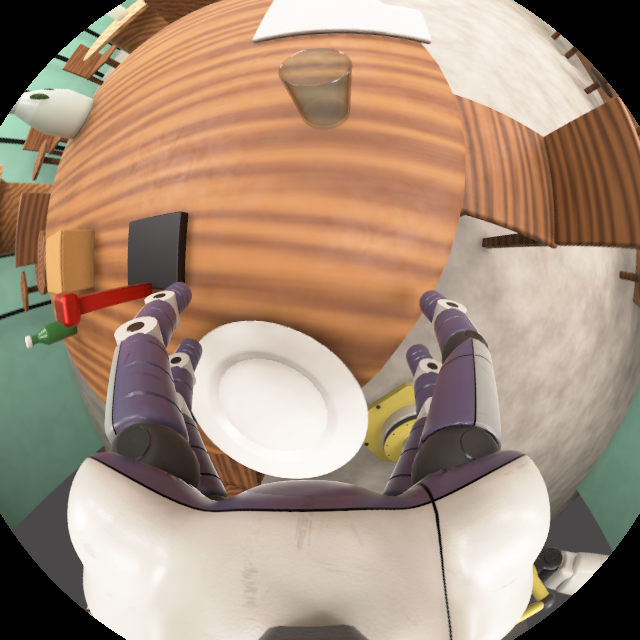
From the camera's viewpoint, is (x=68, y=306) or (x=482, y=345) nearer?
(x=482, y=345)

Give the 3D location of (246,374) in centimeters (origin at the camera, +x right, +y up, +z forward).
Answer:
(-10.1, -7.5, 29.4)

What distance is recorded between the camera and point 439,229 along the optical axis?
21.6 centimetres

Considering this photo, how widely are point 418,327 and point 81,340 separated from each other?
4.196ft

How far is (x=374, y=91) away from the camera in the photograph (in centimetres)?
17.7

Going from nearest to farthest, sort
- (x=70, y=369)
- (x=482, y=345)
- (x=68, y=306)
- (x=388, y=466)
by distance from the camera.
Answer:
(x=482, y=345), (x=68, y=306), (x=388, y=466), (x=70, y=369)

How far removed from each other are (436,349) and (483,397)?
3.492ft

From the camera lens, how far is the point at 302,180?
0.735 ft

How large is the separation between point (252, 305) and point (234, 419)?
0.633 feet

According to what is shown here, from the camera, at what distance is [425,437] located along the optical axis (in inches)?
2.51

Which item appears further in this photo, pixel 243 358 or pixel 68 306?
pixel 243 358

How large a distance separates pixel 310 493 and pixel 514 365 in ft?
4.787

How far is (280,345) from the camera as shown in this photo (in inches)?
10.22

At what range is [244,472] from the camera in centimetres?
76.9

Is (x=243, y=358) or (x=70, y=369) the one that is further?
(x=70, y=369)

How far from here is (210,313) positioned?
0.281 metres

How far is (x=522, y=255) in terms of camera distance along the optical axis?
0.798 meters

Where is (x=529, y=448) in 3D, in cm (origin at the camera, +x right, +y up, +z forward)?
(172.4, -105.8, 105.3)

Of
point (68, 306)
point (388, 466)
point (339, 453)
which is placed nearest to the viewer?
point (68, 306)

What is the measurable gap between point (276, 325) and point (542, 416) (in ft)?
6.532

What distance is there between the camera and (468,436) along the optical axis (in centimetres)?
4.9

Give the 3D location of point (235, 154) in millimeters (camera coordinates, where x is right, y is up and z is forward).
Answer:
(-110, 215, 223)

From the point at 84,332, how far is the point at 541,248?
1.927 m
